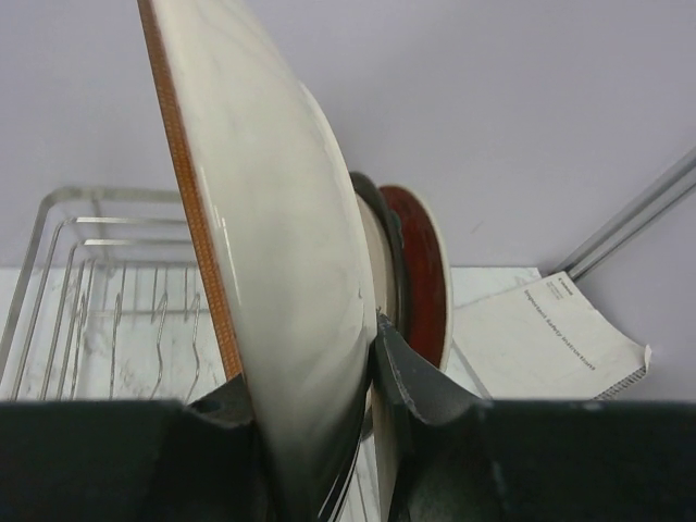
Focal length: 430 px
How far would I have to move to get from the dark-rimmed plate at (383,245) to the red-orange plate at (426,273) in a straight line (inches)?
1.4
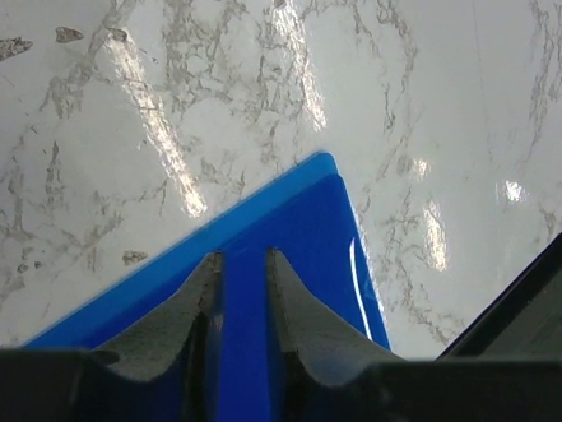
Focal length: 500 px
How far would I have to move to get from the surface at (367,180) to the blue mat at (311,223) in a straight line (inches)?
1.7
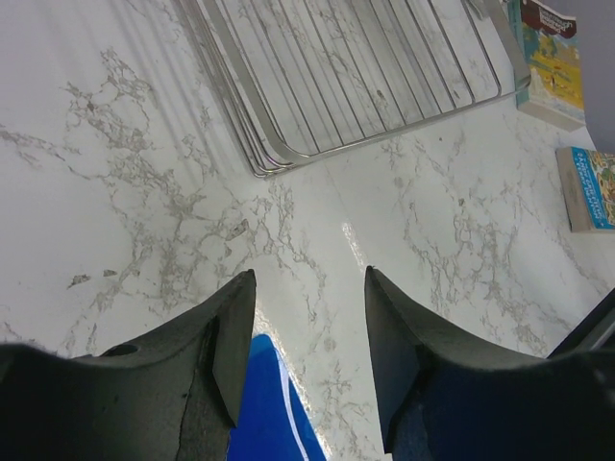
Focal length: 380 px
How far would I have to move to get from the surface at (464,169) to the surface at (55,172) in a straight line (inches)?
17.1
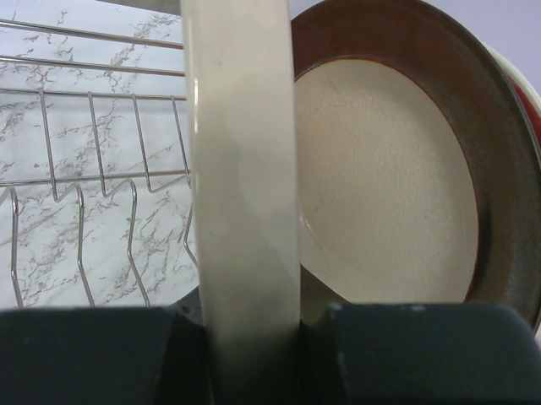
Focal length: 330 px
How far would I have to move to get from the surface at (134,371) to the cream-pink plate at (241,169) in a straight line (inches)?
1.5
